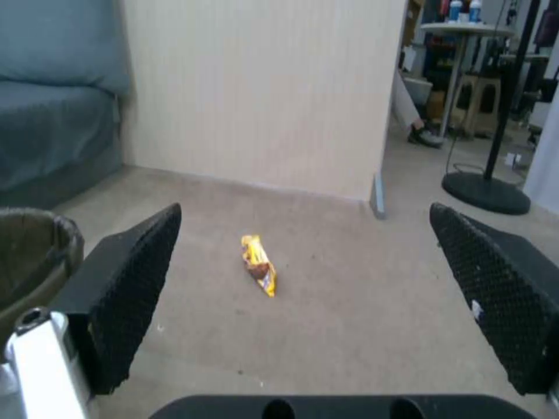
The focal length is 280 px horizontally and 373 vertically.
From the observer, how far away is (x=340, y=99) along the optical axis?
121.8 centimetres

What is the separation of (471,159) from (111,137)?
7.943 feet

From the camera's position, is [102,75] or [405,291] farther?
[102,75]

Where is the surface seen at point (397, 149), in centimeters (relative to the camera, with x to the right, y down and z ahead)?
(91.4, -35.6, 218.9)

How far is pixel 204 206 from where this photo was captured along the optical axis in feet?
3.825

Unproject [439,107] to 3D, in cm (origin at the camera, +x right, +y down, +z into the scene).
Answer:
(186.0, -90.3, 328.7)

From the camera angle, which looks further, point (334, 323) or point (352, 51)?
point (352, 51)

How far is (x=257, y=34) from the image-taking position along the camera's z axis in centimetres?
117.4

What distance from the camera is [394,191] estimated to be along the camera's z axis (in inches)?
58.57

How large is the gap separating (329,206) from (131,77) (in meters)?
1.010

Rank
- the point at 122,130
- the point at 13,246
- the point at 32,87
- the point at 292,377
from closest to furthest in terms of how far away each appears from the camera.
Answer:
the point at 13,246, the point at 292,377, the point at 32,87, the point at 122,130

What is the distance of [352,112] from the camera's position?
1.230 m

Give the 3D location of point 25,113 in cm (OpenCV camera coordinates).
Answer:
(-78.9, -23.0, 88.1)

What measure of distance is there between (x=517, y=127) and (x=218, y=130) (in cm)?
391.0

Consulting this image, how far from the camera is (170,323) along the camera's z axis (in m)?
0.665

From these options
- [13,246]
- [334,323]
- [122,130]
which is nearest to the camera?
[13,246]

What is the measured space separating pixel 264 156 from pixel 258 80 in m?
0.262

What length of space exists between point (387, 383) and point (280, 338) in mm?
238

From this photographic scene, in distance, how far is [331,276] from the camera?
2.833 ft

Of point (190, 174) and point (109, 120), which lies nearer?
point (109, 120)

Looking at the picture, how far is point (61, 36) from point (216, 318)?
43.12 inches

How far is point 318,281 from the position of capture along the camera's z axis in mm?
843

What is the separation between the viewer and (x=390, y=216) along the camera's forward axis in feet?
4.080
